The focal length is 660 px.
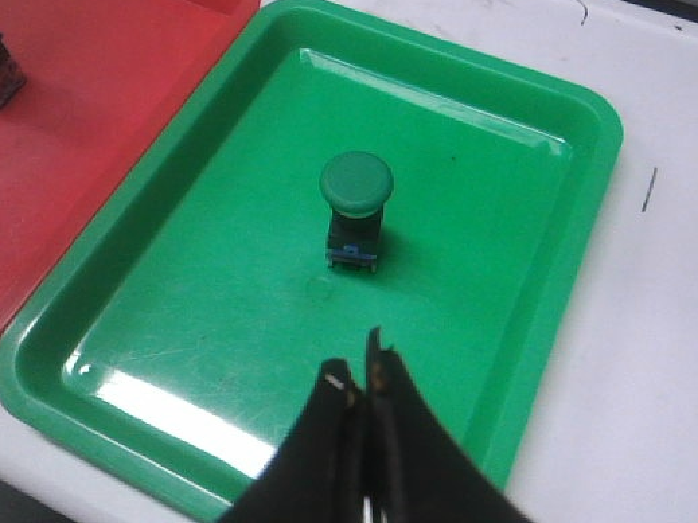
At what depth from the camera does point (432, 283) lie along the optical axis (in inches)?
15.52

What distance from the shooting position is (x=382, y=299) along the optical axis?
1.278ft

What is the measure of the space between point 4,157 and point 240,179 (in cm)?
15.2

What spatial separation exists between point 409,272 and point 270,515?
33.1cm

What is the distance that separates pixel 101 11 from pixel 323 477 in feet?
1.646

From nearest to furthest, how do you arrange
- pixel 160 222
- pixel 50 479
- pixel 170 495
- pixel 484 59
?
pixel 170 495, pixel 50 479, pixel 160 222, pixel 484 59

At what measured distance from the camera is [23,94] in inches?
17.85

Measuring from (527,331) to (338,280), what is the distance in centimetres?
11.2

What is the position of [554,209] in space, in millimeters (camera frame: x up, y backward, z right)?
(33, -416, 129)

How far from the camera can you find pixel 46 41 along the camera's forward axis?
47.8 cm

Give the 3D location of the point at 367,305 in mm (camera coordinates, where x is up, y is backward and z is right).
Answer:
(-26, -388, 11)

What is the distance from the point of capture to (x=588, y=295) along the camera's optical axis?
39.3cm

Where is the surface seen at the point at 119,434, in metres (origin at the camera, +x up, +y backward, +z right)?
(-0.086, -0.338, -0.115)

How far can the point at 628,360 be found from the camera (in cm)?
37.5

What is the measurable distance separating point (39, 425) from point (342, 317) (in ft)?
0.534

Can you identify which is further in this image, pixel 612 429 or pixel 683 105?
pixel 683 105

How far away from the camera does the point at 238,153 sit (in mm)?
435

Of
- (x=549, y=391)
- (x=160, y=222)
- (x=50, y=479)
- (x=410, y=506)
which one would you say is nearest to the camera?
(x=410, y=506)

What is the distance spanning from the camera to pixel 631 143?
17.54 inches

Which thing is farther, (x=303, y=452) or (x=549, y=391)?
(x=549, y=391)

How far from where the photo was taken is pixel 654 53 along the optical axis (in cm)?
48.5

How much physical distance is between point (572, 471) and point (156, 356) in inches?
9.00

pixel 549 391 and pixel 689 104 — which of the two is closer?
pixel 549 391
